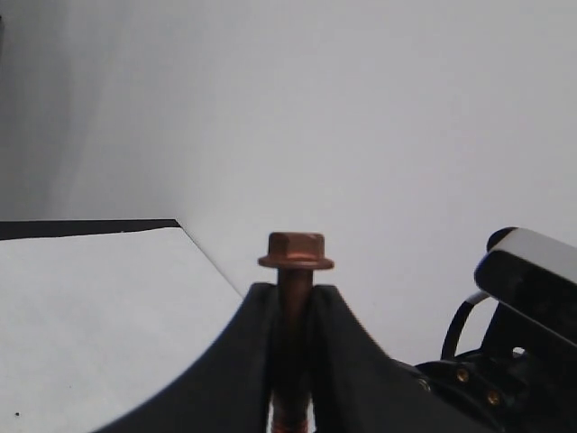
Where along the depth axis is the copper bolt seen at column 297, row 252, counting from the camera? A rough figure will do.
approx. 11 cm

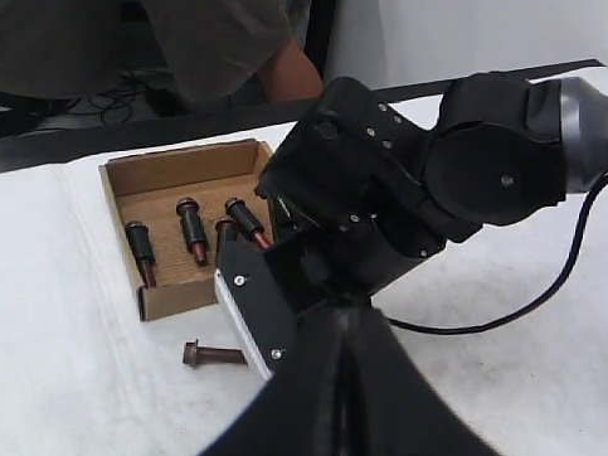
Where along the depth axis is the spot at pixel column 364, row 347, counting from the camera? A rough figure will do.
approx. 10 cm

